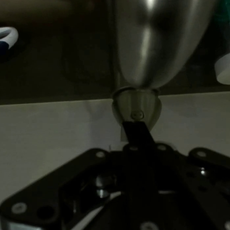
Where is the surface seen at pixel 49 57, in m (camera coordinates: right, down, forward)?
(-0.100, -0.087, 0.360)

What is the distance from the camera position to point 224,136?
34.2cm

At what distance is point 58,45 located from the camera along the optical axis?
361 millimetres

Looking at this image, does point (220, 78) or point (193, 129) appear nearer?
point (220, 78)

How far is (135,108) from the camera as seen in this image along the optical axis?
0.223m

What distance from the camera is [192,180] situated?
9.8 centimetres

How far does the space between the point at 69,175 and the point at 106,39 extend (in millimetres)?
291

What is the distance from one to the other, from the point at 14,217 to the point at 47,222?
0.012 meters

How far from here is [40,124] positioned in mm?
353

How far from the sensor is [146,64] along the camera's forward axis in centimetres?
9.7

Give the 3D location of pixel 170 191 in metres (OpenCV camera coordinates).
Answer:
(0.024, 0.033, 0.108)

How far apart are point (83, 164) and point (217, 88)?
0.283 meters

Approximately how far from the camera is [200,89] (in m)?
0.351

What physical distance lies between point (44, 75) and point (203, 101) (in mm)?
234

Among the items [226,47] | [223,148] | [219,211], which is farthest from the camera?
[223,148]

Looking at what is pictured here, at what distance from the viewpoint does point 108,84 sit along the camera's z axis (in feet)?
1.160

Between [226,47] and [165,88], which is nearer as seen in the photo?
[226,47]
